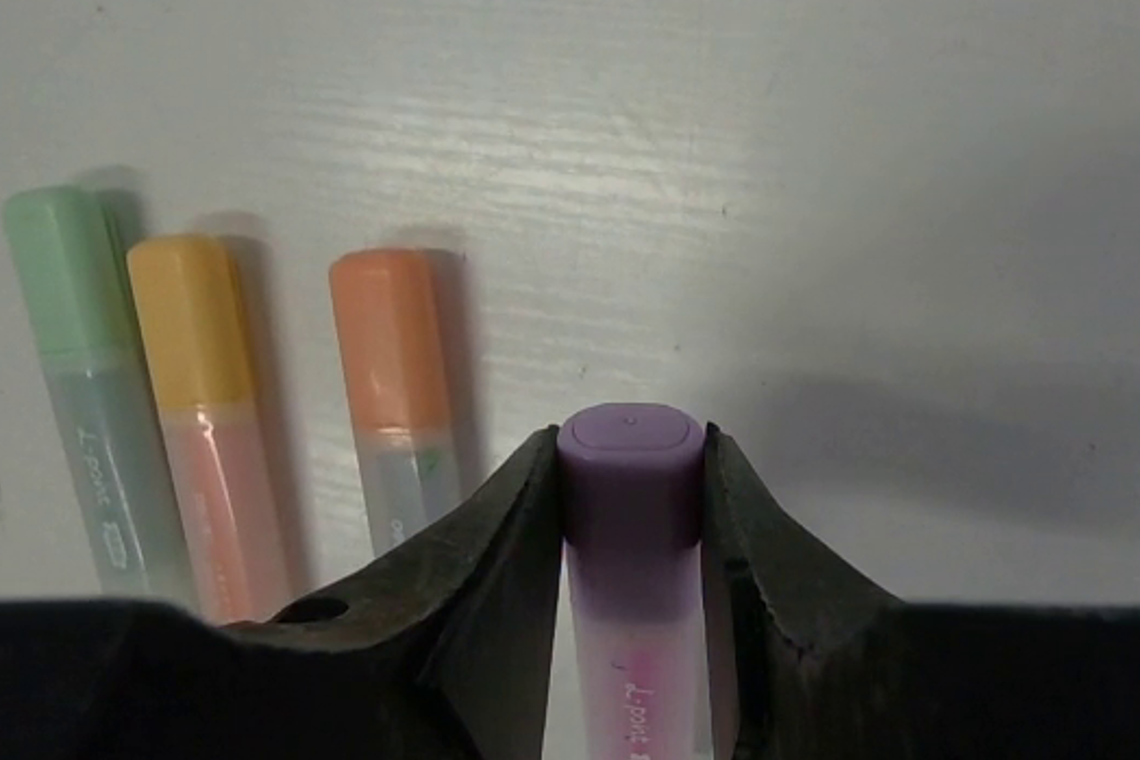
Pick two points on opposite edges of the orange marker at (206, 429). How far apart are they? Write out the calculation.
Physical size: about 2.3 cm
Opposite edges: (165, 437), (258, 419)
Apparent size = sqrt((258 - 165)^2 + (437 - 419)^2) = 95 px
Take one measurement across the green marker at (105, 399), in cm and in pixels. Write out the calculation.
Physical size: about 2.4 cm
Opposite edges: (54, 413), (149, 388)
Apparent size = sqrt((149 - 54)^2 + (413 - 388)^2) = 98 px
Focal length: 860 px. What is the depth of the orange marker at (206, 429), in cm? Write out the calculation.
Depth = focal length * physical size / apparent size = 860 * 2.3 / 95 = 20.8 cm
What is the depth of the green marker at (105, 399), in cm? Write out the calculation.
Depth = focal length * physical size / apparent size = 860 * 2.4 / 98 = 21.1 cm
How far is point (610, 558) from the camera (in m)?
0.142
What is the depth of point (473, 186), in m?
0.200
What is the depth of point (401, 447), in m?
0.198
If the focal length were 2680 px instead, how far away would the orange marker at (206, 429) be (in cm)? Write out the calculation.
Depth = focal length * physical size / apparent size = 2680 * 2.3 / 95 = 64.9 cm
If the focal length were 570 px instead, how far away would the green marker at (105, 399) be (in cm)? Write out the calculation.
Depth = focal length * physical size / apparent size = 570 * 2.4 / 98 = 14.0 cm
